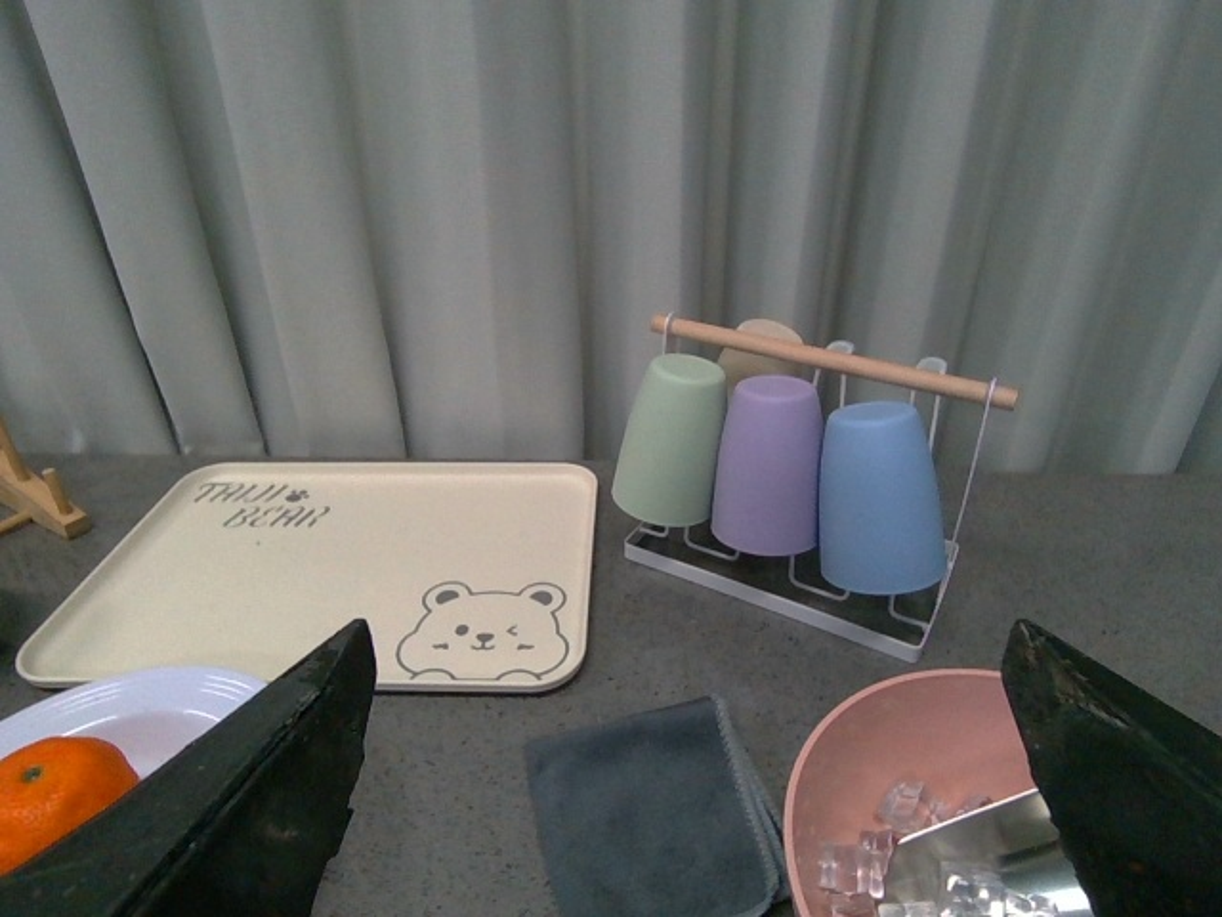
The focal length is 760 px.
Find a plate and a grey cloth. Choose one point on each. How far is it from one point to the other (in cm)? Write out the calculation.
Plate: at (155, 711), depth ≈ 44.0 cm
Grey cloth: at (655, 816), depth ≈ 40.1 cm
Offset across the image ≈ 29.3 cm
Depth offset = 44.0 − 40.1 = 3.9 cm
Total distance = √(offset across the image² + depth offset²) = √(29.3² + 3.9²) = 29.6 cm
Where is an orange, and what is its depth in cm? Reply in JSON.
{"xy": [58, 782], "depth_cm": 34.8}
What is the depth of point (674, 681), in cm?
49.7
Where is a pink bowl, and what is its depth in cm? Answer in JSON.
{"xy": [940, 726], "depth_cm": 37.5}
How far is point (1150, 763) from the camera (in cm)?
7.5
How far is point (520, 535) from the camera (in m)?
0.637
